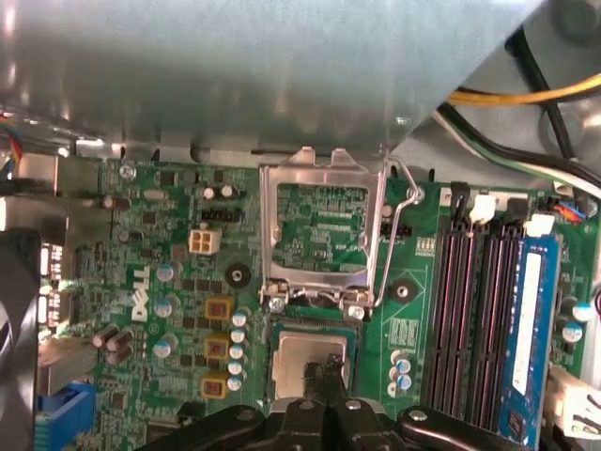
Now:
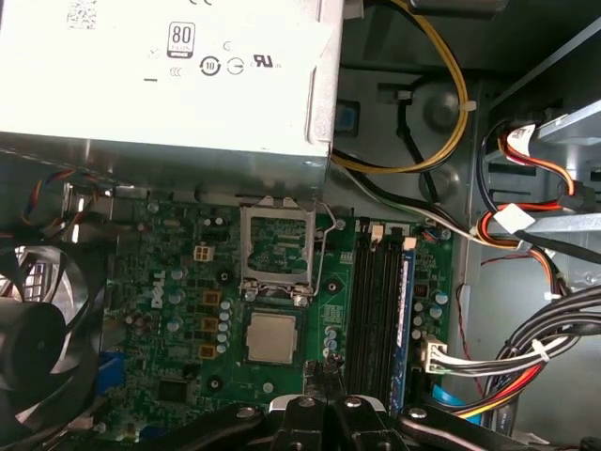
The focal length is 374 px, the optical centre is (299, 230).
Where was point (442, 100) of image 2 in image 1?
out of view
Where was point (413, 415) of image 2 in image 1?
on the gripper
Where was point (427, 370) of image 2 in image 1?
[567, 432]
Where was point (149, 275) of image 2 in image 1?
[127, 273]
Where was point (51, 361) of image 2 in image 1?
out of view
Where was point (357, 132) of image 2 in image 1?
hidden
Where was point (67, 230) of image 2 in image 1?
out of view
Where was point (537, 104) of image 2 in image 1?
out of view
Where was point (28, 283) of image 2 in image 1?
out of view
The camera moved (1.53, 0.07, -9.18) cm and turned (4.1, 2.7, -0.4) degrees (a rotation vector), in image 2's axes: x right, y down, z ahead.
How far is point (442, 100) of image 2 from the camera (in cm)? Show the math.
Match in image 1: out of view, so can't triangulate
Depth ≈ 26.8 cm
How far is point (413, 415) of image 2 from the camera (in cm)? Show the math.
Match in image 1: it moves with the camera, so can't triangulate
Depth ≈ 9.6 cm
